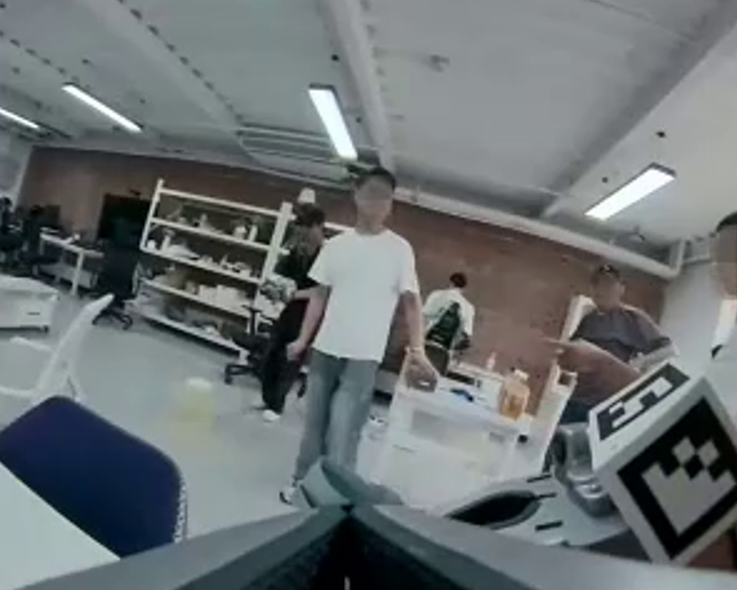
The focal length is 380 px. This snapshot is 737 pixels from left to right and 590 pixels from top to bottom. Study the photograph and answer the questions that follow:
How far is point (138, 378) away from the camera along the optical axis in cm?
262.6

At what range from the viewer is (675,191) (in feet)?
9.514

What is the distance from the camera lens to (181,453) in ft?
5.948

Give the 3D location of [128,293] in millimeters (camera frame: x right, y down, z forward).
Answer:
(-3019, -49, 4215)

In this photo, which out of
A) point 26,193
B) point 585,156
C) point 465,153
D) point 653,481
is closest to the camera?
point 653,481

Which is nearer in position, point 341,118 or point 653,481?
point 653,481

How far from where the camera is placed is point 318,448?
174.8 cm

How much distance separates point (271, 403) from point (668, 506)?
2.909 m

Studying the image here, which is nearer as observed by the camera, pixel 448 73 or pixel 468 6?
pixel 468 6

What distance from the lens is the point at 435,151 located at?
12.773 ft

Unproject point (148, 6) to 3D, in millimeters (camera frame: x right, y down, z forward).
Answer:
(-1648, -2293, 2267)

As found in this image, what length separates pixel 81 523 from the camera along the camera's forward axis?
0.364 meters

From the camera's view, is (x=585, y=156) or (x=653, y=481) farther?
(x=585, y=156)

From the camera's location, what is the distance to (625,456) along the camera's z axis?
0.444 feet

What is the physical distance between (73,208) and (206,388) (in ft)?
13.566

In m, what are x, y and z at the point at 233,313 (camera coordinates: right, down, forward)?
(-1.621, 0.216, 4.339)

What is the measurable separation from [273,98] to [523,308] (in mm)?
3610

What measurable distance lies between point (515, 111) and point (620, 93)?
0.825 metres

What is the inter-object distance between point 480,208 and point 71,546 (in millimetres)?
4509

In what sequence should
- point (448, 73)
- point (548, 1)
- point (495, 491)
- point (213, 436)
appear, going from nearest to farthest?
1. point (495, 491)
2. point (548, 1)
3. point (213, 436)
4. point (448, 73)

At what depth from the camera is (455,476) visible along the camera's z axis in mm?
2646

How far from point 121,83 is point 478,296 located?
16.026 ft

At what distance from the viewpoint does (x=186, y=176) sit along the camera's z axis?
14.634 ft
